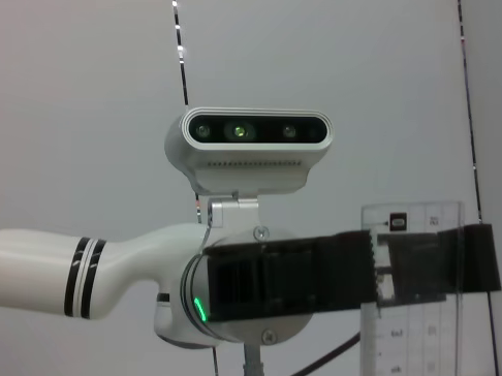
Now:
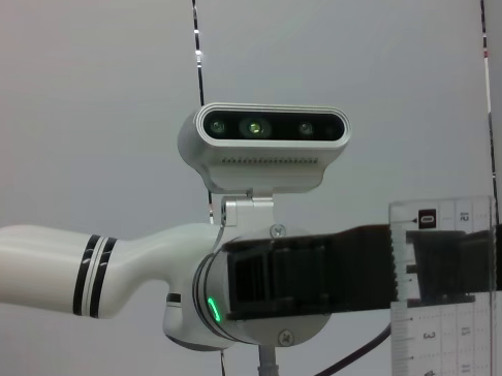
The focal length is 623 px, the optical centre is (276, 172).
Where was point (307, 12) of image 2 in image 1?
[288, 10]
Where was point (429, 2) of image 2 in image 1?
out of view
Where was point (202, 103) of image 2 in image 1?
[186, 101]
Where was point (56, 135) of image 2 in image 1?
[39, 137]
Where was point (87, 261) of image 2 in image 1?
[77, 263]
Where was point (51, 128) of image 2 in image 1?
[34, 130]
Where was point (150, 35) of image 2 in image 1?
[131, 35]
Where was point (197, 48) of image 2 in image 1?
[179, 43]
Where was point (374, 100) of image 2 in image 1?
[356, 96]
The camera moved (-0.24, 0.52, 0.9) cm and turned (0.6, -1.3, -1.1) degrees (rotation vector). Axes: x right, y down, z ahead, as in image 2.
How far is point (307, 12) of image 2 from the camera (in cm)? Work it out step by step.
Match in image 1: (288, 10)
Lens distortion: small
Without the rotation = (288, 10) rotated by (-0.6, 1.3, 1.1) degrees = (305, 17)
Parallax in y = 17 - 12 = 5 px, too small to triangulate
Depth by eye ≈ 85.3 cm
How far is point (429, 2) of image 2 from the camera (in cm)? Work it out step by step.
Match in image 1: out of view, so can't triangulate
Depth by eye ≈ 87.3 cm
